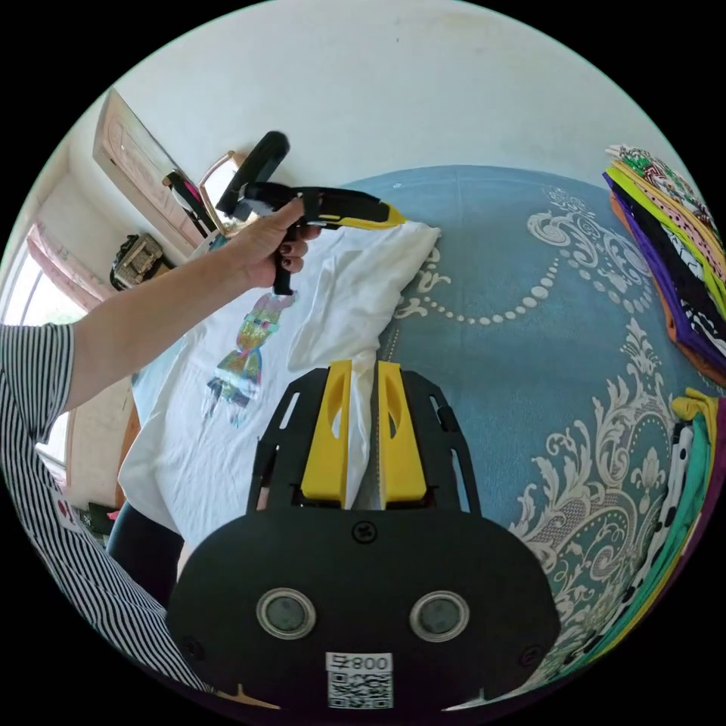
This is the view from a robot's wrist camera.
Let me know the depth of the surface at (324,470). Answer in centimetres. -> 6.5 centimetres.
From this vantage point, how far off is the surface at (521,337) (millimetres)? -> 213 millimetres.
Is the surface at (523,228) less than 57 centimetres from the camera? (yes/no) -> Yes.
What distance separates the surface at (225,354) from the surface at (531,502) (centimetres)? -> 59.0 centimetres.
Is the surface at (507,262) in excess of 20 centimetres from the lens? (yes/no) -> Yes.
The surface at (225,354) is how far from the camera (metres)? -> 0.433 metres.
